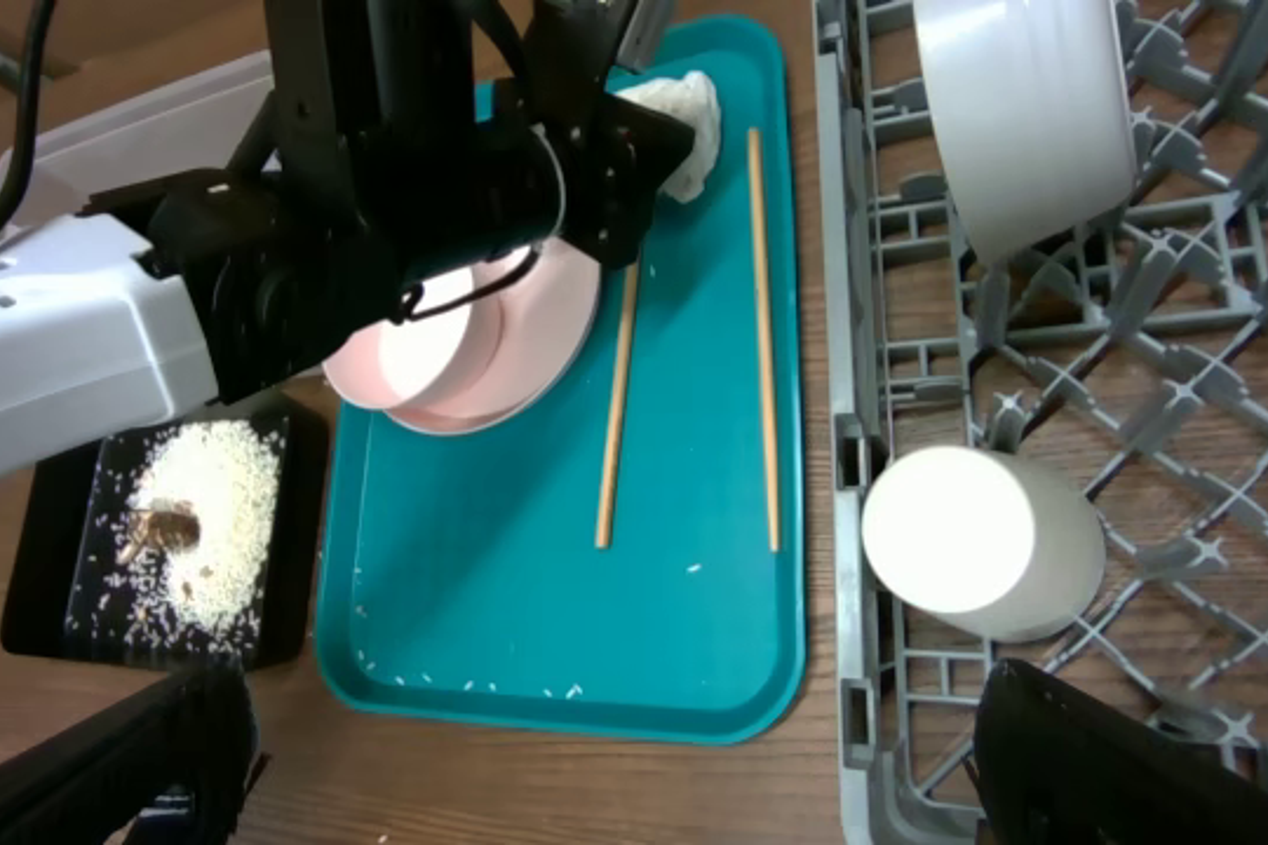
The true width of the white cup @ (980, 526) is 5.9 centimeters.
In the comparison between the dish rack @ (1147, 355) and the white cup @ (980, 526), the closer to the camera is the white cup.
